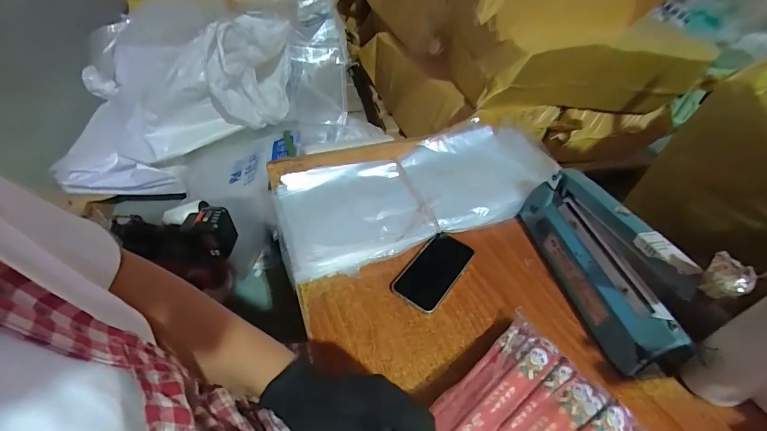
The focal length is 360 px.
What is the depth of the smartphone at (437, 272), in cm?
56.5
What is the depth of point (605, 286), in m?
0.47
